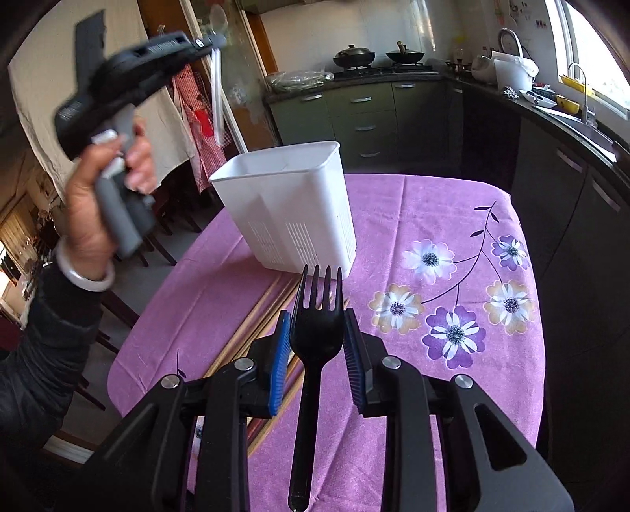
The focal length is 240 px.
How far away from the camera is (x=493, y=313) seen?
21.1cm

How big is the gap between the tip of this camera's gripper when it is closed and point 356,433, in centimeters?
13.5

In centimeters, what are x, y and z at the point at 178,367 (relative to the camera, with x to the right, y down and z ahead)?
(-18.2, 14.5, 26.7)

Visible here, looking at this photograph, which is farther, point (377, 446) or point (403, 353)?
point (403, 353)

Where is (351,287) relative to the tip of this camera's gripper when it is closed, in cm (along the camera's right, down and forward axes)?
(4.6, -0.3, 16.3)

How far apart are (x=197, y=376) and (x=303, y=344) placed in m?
0.228

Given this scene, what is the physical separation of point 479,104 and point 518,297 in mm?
1201

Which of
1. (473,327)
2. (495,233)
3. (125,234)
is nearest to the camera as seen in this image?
(125,234)

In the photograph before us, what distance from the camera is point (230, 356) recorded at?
0.866 feet

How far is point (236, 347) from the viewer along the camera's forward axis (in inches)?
10.73

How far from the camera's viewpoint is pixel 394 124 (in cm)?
145.9

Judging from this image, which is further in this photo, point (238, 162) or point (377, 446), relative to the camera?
point (238, 162)

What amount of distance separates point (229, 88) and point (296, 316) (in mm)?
1418

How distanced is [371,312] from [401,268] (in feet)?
0.236

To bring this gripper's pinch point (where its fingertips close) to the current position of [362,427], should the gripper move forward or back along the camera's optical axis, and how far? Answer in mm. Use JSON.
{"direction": "forward", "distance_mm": 50}

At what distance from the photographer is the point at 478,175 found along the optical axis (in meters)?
1.113

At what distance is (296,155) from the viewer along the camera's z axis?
24.4 cm

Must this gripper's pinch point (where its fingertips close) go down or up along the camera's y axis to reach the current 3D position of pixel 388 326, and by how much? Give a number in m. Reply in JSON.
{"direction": "down", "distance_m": 0.035}

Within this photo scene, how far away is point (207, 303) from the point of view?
335 mm

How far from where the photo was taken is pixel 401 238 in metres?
0.324

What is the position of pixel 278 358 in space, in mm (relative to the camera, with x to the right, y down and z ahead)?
(-13, 37, 85)

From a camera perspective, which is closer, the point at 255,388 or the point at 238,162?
the point at 255,388

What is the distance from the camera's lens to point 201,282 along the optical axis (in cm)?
37.1

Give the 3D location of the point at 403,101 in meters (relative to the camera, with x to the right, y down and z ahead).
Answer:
(0.619, -1.080, 1.313)

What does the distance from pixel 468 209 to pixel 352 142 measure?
151.6cm

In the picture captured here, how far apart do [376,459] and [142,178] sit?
0.993 ft

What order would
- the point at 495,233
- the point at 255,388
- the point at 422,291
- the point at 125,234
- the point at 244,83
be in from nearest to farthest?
the point at 255,388 < the point at 125,234 < the point at 422,291 < the point at 495,233 < the point at 244,83
